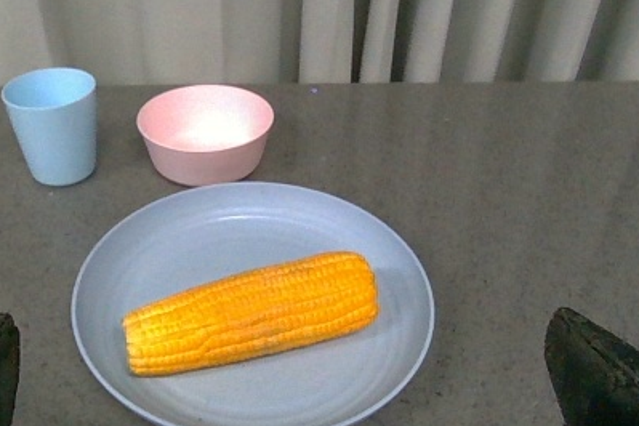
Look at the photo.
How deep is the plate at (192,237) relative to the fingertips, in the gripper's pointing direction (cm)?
31.6 cm
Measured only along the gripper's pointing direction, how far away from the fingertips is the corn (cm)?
20.9 cm
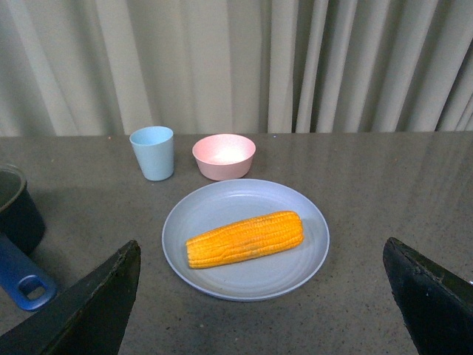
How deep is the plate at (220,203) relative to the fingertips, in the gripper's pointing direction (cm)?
31.9 cm
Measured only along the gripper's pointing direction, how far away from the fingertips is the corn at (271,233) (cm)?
21.3 cm
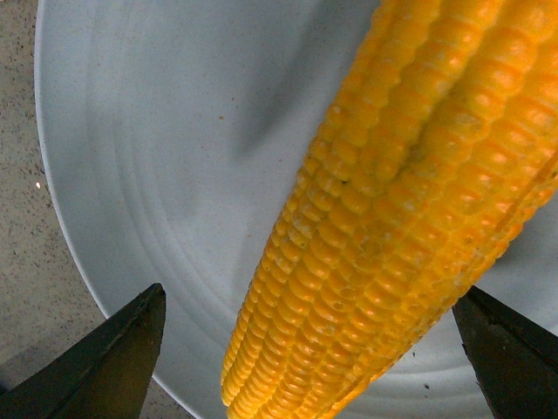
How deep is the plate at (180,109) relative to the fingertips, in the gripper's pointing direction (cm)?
5.6 cm
